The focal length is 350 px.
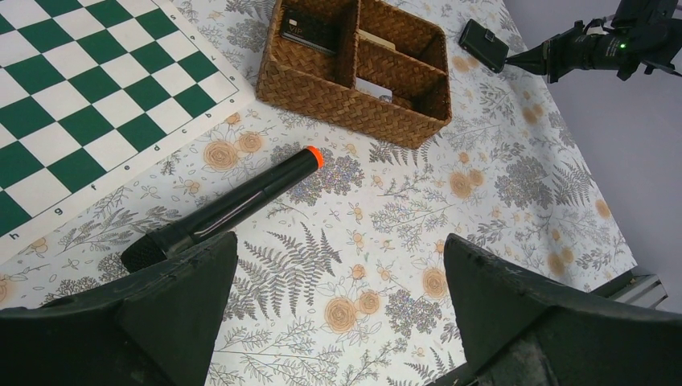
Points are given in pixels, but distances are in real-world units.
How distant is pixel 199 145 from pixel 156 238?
13.6 cm

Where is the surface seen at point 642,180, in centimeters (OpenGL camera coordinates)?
(58.9, 3.2, -67.2)

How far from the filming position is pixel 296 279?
40.0 cm

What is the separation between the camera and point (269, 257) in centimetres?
39.6

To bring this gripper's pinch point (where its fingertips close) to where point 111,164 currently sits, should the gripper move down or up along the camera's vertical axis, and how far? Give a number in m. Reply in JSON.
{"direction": "up", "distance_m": 0.053}

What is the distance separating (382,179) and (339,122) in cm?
10.1

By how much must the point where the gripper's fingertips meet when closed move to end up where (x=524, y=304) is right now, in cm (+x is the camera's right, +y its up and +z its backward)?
(4.5, -0.7, 6.8)

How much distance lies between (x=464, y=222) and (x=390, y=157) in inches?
6.04

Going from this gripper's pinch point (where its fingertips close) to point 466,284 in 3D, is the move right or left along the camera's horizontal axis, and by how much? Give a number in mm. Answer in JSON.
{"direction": "right", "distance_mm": 45}

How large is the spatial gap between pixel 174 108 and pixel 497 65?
23.86 inches

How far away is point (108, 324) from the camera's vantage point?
0.223ft

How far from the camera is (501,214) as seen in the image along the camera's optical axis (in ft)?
1.875

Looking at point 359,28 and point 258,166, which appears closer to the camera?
point 258,166

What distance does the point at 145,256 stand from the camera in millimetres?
309

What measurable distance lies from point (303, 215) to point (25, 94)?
0.316 metres

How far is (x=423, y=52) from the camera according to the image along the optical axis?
585 millimetres

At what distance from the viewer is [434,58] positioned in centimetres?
55.3

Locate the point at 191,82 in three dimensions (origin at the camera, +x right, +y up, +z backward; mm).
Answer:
(-190, 143, -430)

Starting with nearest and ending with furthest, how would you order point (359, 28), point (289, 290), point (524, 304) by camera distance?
point (524, 304) < point (289, 290) < point (359, 28)

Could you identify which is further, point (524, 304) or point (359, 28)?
point (359, 28)

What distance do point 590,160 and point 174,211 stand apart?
0.811m

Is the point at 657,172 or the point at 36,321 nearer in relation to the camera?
the point at 36,321

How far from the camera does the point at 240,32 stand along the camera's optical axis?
486mm

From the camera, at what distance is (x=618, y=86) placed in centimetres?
67.6

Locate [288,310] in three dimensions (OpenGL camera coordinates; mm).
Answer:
(-60, -127, -385)

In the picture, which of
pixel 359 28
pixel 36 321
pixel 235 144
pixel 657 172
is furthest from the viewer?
pixel 657 172

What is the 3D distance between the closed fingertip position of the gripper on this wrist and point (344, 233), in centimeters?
29.7
